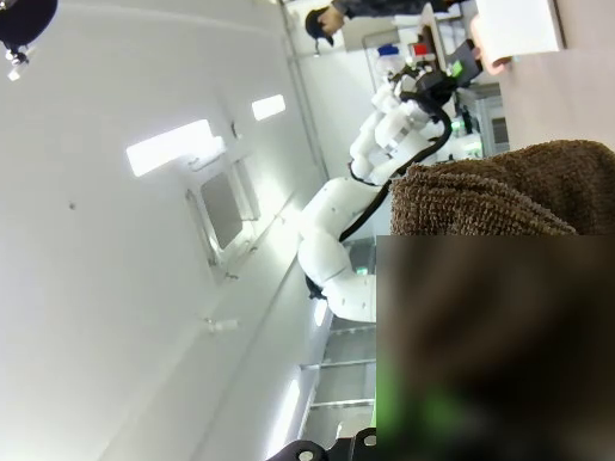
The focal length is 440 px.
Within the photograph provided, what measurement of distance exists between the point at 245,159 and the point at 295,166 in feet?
4.580

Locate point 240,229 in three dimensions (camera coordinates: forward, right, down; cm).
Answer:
(347.8, -53.8, -0.8)

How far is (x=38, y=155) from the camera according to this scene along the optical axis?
1743 millimetres

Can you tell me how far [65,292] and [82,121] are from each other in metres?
0.911

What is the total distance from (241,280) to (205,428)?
1.243m

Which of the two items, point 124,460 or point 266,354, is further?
point 266,354

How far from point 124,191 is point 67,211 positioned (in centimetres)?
47.3

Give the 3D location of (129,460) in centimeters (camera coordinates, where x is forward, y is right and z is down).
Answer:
(182.6, -89.7, 111.9)

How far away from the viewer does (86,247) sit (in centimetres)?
196.0

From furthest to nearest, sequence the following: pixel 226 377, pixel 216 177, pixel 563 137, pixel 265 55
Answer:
pixel 265 55, pixel 216 177, pixel 226 377, pixel 563 137

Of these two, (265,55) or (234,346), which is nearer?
(234,346)

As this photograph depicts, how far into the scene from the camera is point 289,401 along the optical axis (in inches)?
141.11

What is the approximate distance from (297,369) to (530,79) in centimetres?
364.4

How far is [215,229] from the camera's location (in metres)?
3.086

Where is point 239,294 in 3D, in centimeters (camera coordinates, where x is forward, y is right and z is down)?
(331.6, -52.9, 48.9)

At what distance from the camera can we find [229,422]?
8.882ft

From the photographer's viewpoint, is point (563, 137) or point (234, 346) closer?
point (563, 137)

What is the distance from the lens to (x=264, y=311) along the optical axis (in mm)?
3647

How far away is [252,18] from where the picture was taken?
483.7 cm

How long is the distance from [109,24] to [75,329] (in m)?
1.851

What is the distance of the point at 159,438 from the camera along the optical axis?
6.812ft

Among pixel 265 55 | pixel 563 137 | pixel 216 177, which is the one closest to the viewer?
pixel 563 137

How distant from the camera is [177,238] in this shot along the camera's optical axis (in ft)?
8.904
